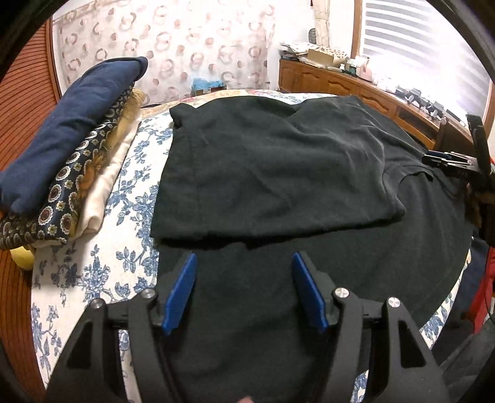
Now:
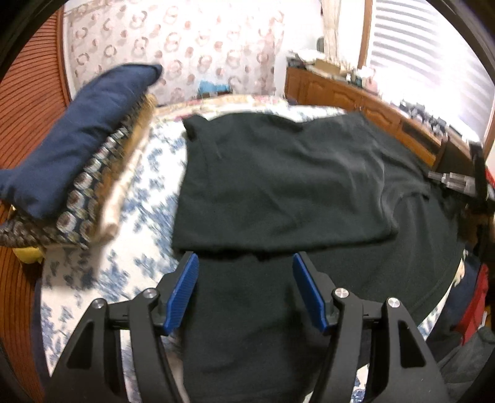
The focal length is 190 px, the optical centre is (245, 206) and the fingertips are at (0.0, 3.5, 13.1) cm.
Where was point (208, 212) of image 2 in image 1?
[191, 198]
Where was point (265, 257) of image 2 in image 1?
[255, 244]
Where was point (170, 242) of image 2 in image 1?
[150, 232]
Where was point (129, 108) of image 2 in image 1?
[114, 101]
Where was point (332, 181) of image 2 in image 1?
[328, 161]
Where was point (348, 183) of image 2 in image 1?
[346, 162]
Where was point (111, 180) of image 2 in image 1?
[95, 173]
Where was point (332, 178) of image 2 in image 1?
[328, 158]
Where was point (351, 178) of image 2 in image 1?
[349, 157]
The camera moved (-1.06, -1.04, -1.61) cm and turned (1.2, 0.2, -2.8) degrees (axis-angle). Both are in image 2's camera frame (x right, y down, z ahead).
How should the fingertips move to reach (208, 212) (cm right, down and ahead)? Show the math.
Same point in image 1: (191, 198)
Lens distortion: small
With the camera's turn undone = (191, 198) rotated by (-1.2, -0.2, 2.8) degrees = (191, 199)
Disparity in x = 191 − 208 = -17 px
Pixels from centre = 191 − 245 = -54 px
Depth = (focal length × move right − pixels from centre × move ahead) ÷ disparity = (190 × (-1.06) − (-54) × (-1.61)) ÷ (-17) = (-201.4 − 86.94) ÷ (-17) = -288.34 ÷ (-17) = 17.0 cm
Right of the camera = (x − centre x) × depth ÷ focal length = (208 − 245) × 17.0 ÷ 190 = -3.3 cm
Down from the camera = (y − centre y) × depth ÷ focal length = (212 − 206) × 17.0 ÷ 190 = 0.5 cm
Offset = (right, down, depth) − fingertips = (-3.3, 0.5, 17.0) − (0.0, 3.5, 13.1) = (-3.3, -3.0, 3.9) cm
Would closing now pinch that exact spot? no
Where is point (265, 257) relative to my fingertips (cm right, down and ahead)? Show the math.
Same point in image 1: (255, 244)
Lens distortion: small
With the camera's turn undone = (255, 244) rotated by (-1.2, -0.2, 2.8) degrees = (252, 249)
Disparity in x = 252 − 265 = -13 px
Pixels from centre = 252 − 245 = 7 px
Depth = (focal length × move right − pixels from centre × move ahead) ÷ disparity = (190 × (-1.06) − 7 × (-1.61)) ÷ (-13) = (-201.4 − (-11.27)) ÷ (-13) = -190.13 ÷ (-13) = 14.6 cm
Right of the camera ≈ 1.6 cm
Down from the camera ≈ 4.1 cm
Offset = (right, down, depth) − fingertips = (1.6, 4.1, 14.6) − (0.0, 3.5, 13.1) = (1.6, 0.6, 1.5) cm
Would closing now pinch that exact spot? maybe
